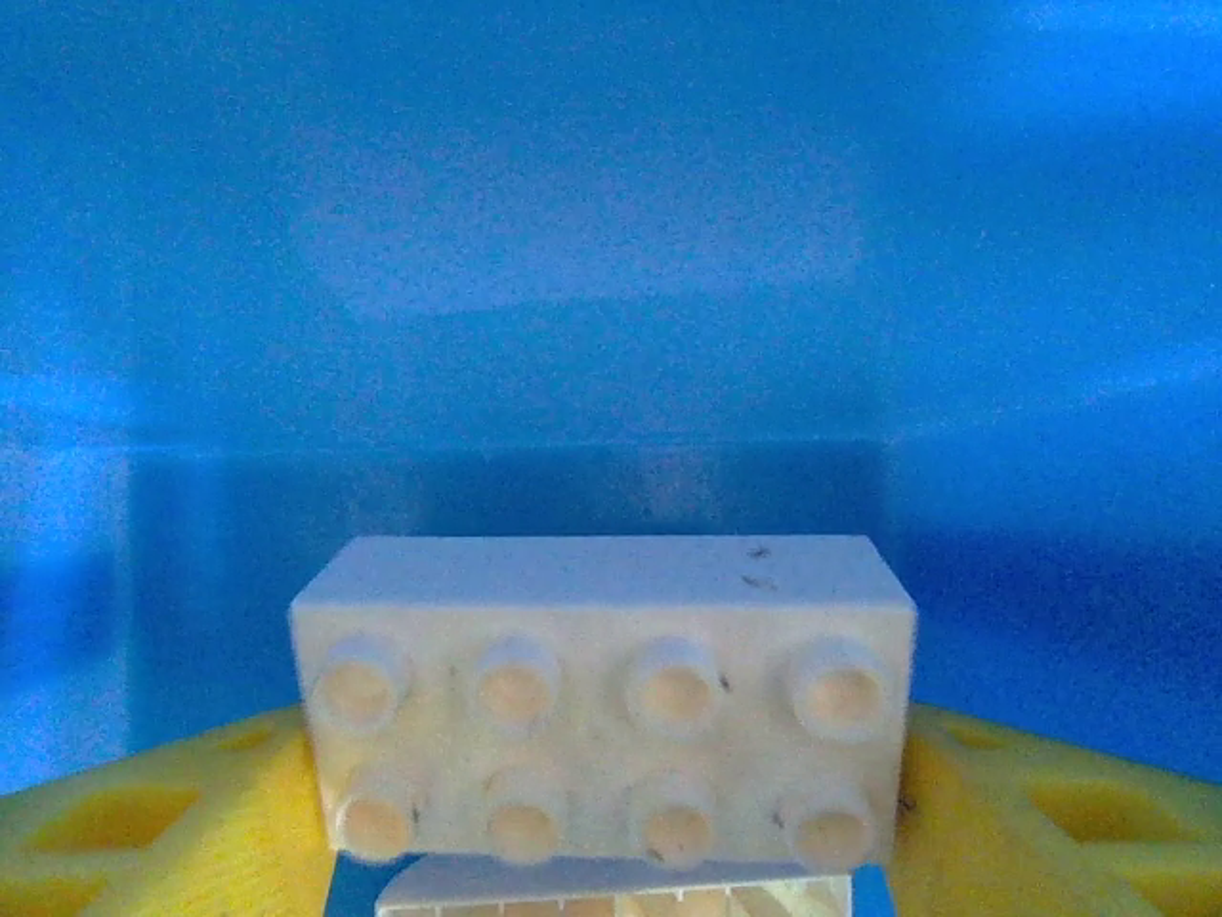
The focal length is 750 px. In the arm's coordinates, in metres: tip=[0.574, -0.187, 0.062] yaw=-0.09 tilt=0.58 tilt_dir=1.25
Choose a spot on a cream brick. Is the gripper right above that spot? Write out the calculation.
Cream brick: at (602, 700)
Spot straight below the gripper: (606, 744)
Error right in the image ≈ -0.003 m
Error up in the image ≈ 0.009 m
Image right, in the arm's axes = (cos(yaw), sin(yaw)) = (cos(-0.09), sin(-0.09)) = (0.996, -0.090)
Image up, in the arm's axes = (-sin(yaw), cos(yaw)) = (0.090, 0.996)
Move = error right × image right + error up × image up = -0.003 × (0.996, -0.090) + 0.009 × (0.090, 0.996) = (-0.002, 0.009) m
New position = tip + move = (0.574, -0.187) + (-0.002, 0.009) = (0.572, -0.178) m
Distance to move = √((-0.002)² + 0.009²) = 0.009 m
Lined up (within 0.02 m)? 0.009 < 0.02, so yes
